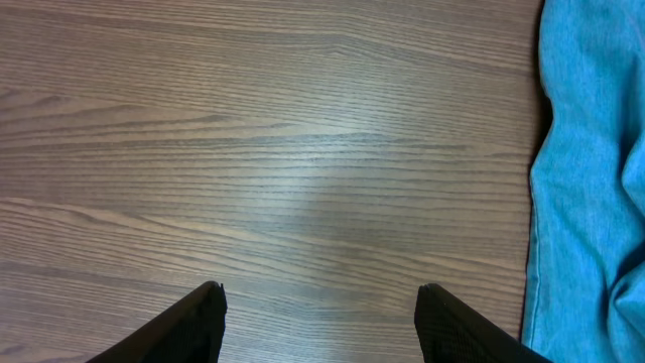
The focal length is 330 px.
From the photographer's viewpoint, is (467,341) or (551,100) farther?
(551,100)

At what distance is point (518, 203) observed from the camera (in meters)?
0.349

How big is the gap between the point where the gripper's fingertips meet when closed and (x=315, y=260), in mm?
267

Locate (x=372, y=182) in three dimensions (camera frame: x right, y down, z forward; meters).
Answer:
(0.057, 0.002, 0.353)

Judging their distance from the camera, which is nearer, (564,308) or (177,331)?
(177,331)

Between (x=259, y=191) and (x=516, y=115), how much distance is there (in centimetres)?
28.8

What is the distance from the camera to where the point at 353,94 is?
0.351 meters

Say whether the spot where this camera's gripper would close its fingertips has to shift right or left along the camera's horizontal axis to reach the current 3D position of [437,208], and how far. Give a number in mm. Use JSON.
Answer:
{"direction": "right", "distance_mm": 127}

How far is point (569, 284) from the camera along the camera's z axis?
0.334 metres

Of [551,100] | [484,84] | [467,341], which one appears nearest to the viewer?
[467,341]

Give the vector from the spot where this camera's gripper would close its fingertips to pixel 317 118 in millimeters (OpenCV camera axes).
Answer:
(-2, -101, 258)

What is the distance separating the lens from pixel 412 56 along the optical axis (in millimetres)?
349

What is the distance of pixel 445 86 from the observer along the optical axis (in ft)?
1.144

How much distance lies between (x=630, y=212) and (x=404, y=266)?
22.7 centimetres

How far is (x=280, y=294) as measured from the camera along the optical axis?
14.08 inches

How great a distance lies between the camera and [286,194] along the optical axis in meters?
0.355

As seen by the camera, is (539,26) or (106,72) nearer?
(539,26)

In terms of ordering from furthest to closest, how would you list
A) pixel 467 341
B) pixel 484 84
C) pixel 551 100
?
pixel 484 84 > pixel 551 100 > pixel 467 341

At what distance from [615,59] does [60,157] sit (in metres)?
0.578

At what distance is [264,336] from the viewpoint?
35.9cm

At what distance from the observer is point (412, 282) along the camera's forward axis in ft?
1.161

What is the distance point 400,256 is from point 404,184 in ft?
0.258

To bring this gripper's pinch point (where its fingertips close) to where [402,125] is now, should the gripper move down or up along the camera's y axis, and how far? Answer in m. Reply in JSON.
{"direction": "up", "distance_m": 0.093}

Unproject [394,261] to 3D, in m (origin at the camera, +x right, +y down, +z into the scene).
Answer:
(0.081, 0.088, 0.354)

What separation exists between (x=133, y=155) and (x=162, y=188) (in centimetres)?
4.8

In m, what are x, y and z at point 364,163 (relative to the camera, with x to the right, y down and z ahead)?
(0.048, -0.017, 0.353)

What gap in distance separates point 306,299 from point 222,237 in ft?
0.378
